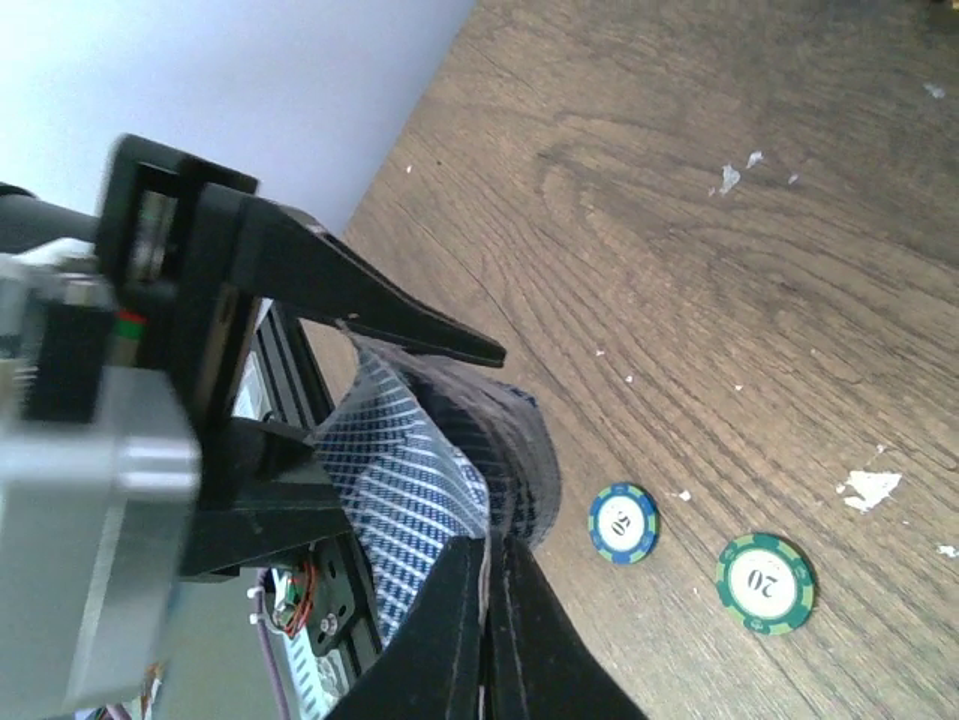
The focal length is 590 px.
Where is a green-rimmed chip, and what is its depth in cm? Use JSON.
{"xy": [764, 578], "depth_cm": 24.3}
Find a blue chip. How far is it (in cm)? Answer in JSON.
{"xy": [624, 518], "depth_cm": 29.7}
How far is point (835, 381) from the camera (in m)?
0.24
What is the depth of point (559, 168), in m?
0.40
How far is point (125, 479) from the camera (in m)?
0.07
